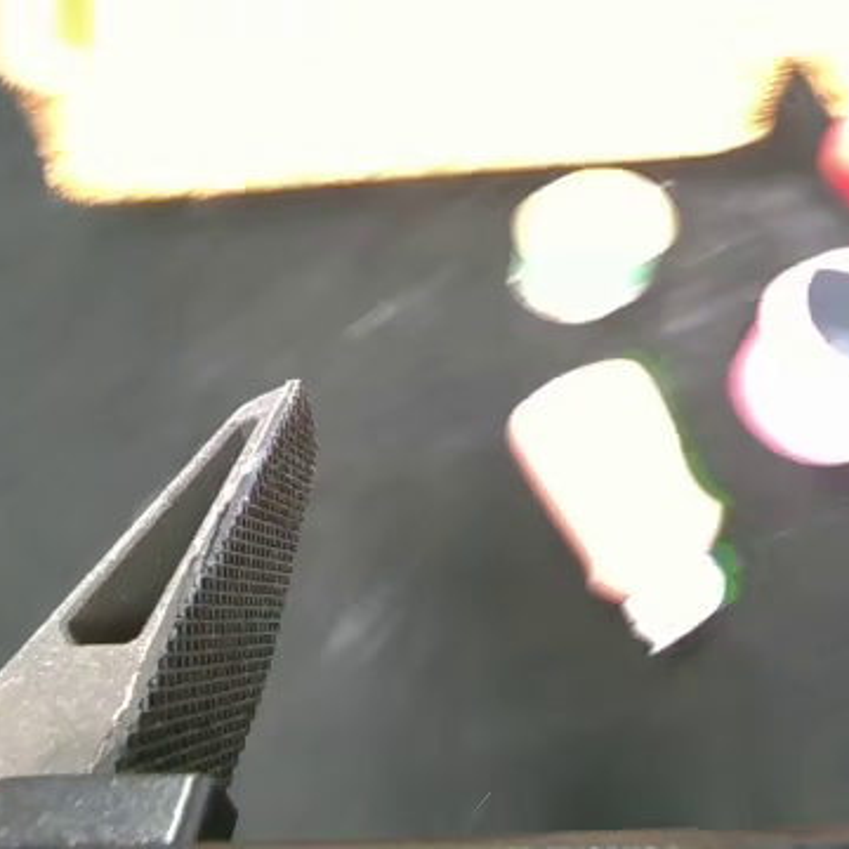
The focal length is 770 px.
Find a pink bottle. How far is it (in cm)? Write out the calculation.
Position in the image: (614, 491)
Edges: (559, 378), (703, 622)
Span in the image = sqrt((703 - 559)^2 + (622 - 378)^2) = 283 px
True span ≈ 11.4 cm
Distance = focal length * true span / span in the image = 770 * 11.4 / 283 = 31.0 cm
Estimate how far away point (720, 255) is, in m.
0.417
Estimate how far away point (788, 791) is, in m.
0.278
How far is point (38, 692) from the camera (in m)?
0.071
